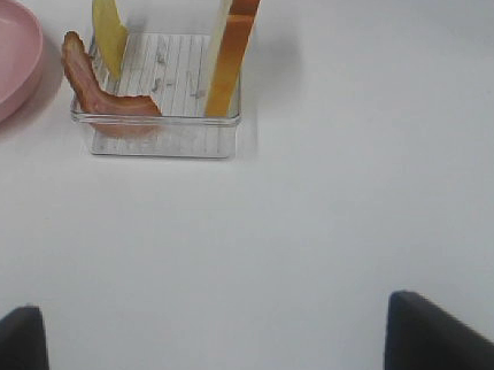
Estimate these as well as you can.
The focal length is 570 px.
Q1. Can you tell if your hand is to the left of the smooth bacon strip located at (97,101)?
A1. no

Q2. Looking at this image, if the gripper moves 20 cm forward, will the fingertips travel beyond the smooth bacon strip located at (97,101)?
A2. no

